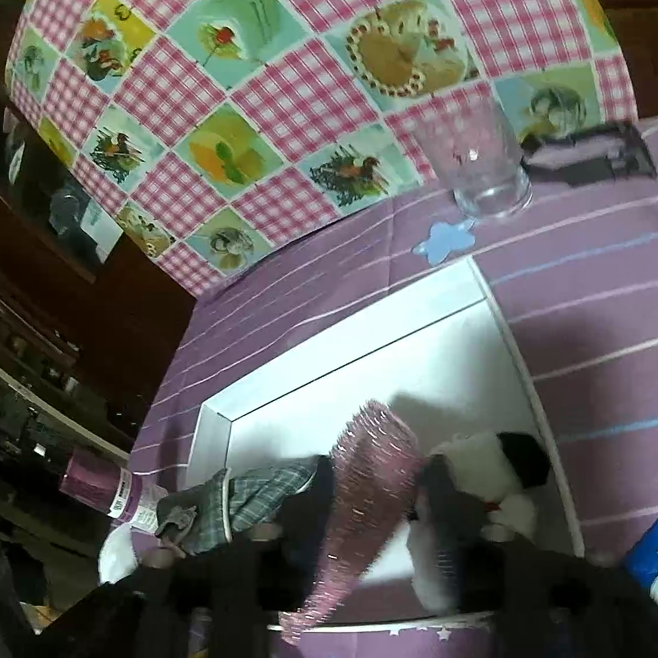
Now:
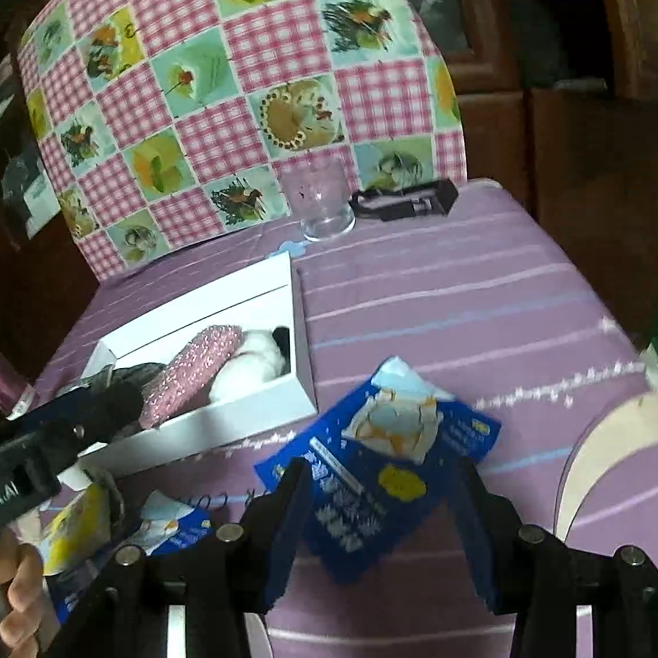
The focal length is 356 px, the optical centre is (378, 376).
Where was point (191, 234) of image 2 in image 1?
[295, 226]
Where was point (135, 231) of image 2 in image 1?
[221, 235]
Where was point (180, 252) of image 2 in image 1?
[286, 248]
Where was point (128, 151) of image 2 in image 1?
[181, 147]
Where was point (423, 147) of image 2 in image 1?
[584, 78]
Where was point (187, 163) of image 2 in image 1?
[265, 141]
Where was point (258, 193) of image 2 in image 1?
[375, 161]
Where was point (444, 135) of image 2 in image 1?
[605, 62]
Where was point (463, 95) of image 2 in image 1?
[611, 9]
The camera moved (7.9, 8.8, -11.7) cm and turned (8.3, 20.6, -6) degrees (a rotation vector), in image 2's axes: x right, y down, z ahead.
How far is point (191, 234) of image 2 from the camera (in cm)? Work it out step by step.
In image 1: (295, 226)
Lens distortion: too large to triangulate
Estimated depth ≈ 55.1 cm
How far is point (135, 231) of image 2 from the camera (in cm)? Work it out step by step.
In image 1: (221, 235)
Lens distortion: too large to triangulate
Estimated depth ≈ 52.1 cm
